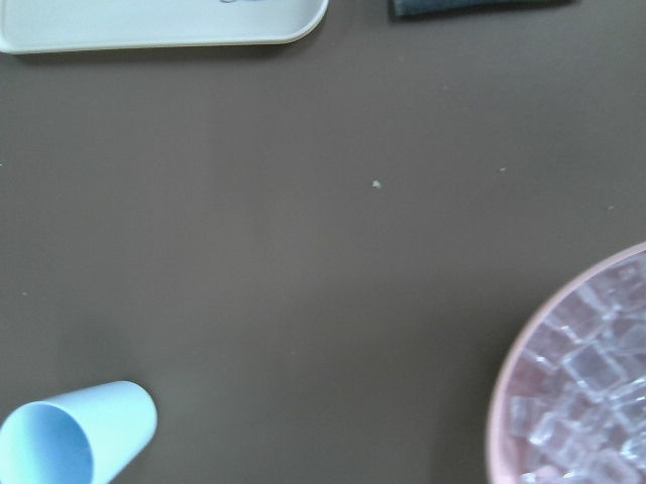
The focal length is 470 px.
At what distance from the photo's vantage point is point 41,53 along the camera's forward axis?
1.304ft

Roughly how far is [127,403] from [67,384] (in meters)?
0.086

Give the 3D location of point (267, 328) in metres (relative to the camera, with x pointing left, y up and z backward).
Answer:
(0.042, -0.066, -0.350)

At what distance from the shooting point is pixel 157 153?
37.1 cm

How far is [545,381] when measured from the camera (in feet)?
0.841

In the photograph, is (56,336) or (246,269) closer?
(246,269)

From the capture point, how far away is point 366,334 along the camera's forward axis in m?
0.332

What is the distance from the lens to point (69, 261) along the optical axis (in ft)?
1.282

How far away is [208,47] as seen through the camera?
361mm

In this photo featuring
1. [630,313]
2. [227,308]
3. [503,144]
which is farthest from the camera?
[227,308]

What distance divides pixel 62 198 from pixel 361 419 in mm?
303

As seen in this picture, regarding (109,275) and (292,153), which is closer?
(292,153)

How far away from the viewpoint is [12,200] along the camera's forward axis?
0.405 meters

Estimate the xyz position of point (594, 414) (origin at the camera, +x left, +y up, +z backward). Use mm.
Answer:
(-139, -90, -239)

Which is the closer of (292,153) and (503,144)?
(503,144)

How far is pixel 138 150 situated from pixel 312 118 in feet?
0.476

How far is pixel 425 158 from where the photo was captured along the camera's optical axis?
32.2cm

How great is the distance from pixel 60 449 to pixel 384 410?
241 millimetres

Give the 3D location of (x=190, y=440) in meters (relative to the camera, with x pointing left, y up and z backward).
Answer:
(0.105, -0.156, -0.365)

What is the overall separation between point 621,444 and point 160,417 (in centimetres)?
31.4

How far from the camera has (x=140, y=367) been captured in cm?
37.5

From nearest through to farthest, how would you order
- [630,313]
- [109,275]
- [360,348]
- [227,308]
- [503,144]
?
[630,313] → [503,144] → [360,348] → [227,308] → [109,275]

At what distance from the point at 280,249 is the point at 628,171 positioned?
0.774 ft
